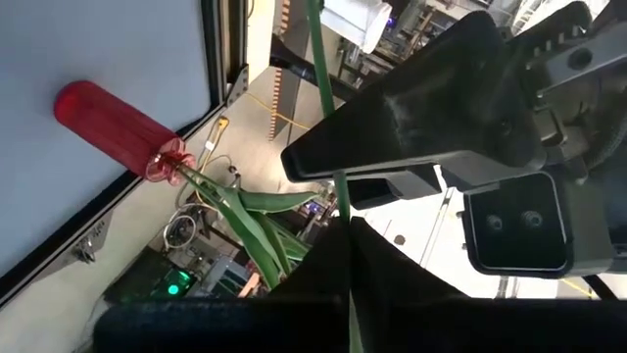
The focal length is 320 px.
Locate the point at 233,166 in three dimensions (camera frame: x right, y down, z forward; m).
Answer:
(-0.924, -0.134, 3.470)

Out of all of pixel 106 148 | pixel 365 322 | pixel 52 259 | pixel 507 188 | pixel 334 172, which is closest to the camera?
pixel 365 322

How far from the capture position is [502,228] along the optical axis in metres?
0.16

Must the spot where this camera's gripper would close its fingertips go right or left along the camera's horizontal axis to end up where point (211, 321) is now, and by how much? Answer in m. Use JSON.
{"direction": "left", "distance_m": 0.022}

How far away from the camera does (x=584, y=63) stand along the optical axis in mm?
103

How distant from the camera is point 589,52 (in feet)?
0.33

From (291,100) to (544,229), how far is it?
397.9 cm

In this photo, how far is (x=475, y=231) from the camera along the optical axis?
0.17 metres

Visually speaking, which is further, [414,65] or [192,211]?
[192,211]

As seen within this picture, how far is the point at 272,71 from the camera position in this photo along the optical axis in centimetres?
301.6

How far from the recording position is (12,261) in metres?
0.35

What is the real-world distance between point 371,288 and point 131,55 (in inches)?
14.96

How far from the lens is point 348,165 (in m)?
0.12

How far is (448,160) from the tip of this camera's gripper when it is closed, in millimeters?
48

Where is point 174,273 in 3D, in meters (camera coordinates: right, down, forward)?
(-1.192, 0.790, 2.616)

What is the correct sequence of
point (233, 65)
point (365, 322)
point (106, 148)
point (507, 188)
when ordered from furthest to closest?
point (233, 65)
point (106, 148)
point (507, 188)
point (365, 322)

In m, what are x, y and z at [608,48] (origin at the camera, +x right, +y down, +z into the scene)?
(0.091, -0.040, 0.097)

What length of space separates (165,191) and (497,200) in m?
2.49

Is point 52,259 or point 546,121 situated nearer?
point 546,121

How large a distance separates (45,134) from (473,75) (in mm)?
373

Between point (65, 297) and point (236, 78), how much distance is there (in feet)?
7.01

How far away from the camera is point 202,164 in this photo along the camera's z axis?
9.128 ft

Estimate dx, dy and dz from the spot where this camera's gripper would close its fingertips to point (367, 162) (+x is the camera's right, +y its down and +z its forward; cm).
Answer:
(0.8, -2.4, 0.7)

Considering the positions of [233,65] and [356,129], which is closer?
[356,129]

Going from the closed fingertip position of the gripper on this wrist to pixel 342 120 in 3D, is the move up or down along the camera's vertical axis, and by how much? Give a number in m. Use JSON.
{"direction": "up", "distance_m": 0.040}

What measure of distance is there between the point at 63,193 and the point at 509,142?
0.44m

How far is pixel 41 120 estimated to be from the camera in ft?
0.95
